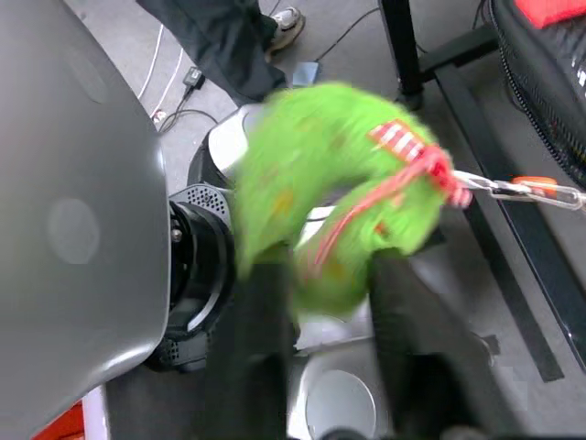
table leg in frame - true
